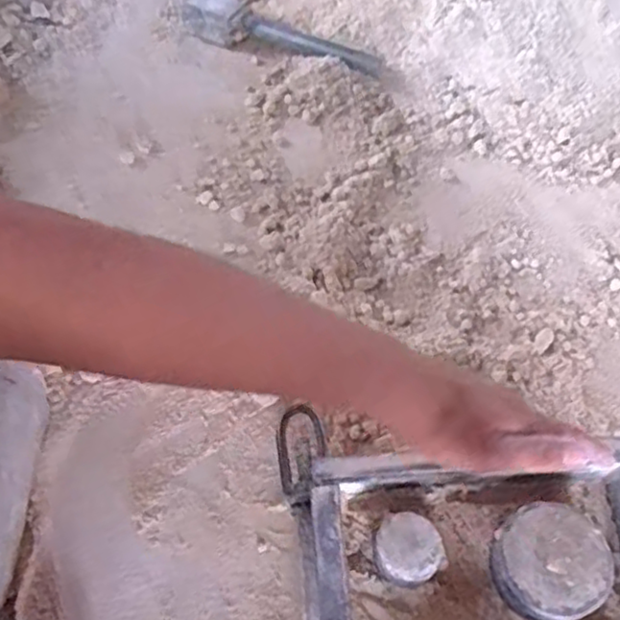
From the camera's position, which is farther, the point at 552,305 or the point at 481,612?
the point at 552,305

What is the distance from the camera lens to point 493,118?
0.793 meters

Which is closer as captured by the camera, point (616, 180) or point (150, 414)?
point (150, 414)

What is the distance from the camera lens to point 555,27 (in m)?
0.758

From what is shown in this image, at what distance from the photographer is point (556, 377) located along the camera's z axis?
0.646m

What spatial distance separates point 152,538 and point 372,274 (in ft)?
1.057

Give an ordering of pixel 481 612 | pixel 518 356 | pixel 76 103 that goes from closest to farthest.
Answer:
pixel 481 612 → pixel 518 356 → pixel 76 103

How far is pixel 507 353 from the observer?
2.140ft

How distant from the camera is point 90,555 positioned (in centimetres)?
55.7

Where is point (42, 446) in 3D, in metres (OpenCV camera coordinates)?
(-0.234, 0.120, 0.602)

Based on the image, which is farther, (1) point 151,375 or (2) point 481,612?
(2) point 481,612

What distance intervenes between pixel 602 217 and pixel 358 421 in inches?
14.22

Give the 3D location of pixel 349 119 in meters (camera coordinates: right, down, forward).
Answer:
(0.045, -0.216, 0.795)

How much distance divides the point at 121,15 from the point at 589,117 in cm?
58.4

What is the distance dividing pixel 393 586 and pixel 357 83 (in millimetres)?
559

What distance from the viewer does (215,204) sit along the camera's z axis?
739 mm

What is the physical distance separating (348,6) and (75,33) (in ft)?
1.116

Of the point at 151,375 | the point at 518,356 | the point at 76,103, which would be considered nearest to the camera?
the point at 151,375

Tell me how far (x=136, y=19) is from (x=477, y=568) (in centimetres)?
75.8

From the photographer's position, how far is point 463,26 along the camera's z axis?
77.3 cm

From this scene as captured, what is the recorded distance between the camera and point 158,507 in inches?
22.84

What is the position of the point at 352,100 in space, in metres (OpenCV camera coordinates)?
(0.049, -0.240, 0.803)

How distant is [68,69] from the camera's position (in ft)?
2.776
